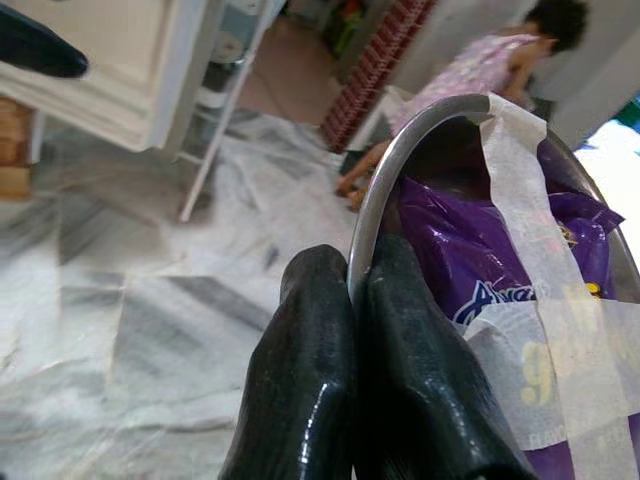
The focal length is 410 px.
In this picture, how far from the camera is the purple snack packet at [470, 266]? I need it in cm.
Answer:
11.1
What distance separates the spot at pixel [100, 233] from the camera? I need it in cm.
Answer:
103.6
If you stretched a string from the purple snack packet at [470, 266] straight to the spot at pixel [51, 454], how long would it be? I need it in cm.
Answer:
89.5
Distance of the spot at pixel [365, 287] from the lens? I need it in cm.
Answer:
7.8
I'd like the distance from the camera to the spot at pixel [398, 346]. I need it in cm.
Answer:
6.1
